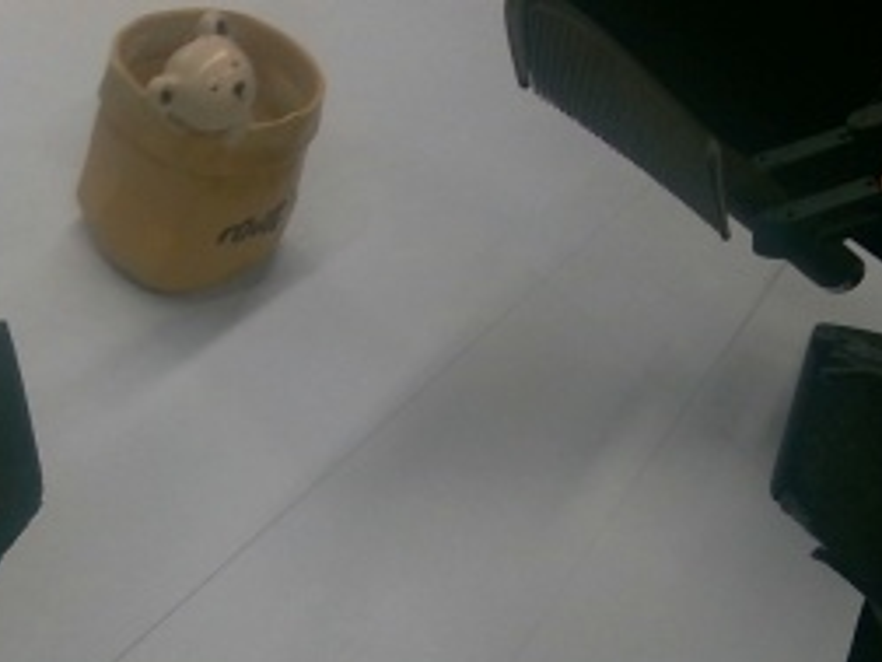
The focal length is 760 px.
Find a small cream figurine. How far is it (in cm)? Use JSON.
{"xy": [201, 89], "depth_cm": 22.4}
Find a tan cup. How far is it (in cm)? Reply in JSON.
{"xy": [187, 194], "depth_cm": 26.1}
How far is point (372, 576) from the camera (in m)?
0.26
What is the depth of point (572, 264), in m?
0.40
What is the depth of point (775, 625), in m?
0.31
